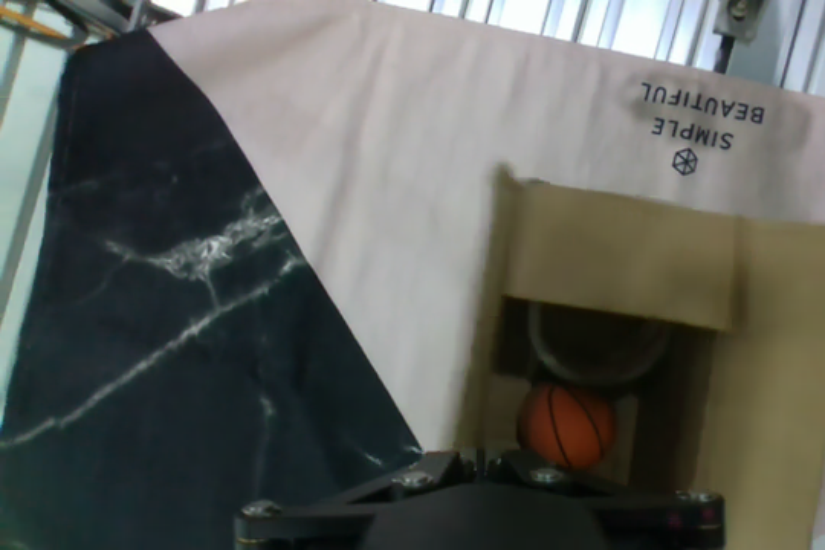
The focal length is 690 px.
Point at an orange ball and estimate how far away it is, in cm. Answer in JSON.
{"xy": [566, 414], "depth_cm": 40.5}
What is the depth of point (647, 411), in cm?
44.1
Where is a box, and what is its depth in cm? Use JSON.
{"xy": [749, 281], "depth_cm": 31.6}
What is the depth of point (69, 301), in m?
0.48
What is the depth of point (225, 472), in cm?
46.9
